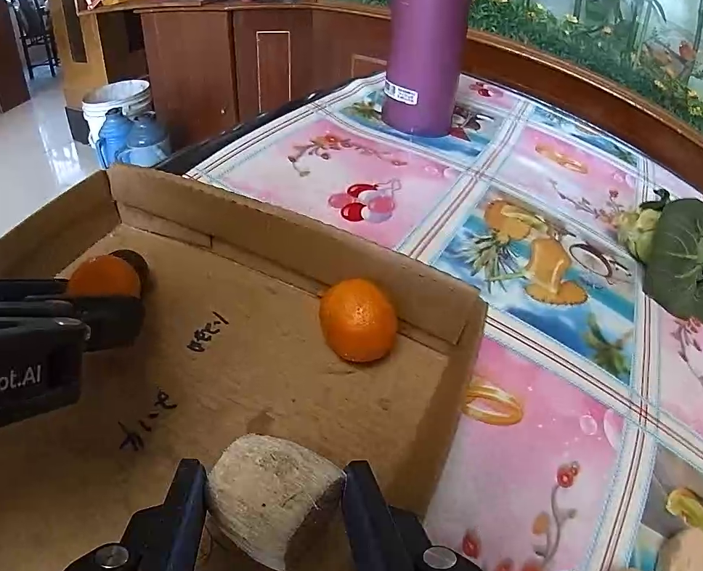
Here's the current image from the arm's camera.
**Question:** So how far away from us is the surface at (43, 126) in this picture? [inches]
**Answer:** 84.7 in

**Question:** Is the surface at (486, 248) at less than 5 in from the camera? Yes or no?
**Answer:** No

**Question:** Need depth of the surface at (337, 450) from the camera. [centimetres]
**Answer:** 14.8 cm

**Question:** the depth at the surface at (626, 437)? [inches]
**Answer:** 6.7 in

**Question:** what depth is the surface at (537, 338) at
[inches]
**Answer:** 8.1 in

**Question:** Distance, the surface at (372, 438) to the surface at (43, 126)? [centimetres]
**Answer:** 292.8 cm

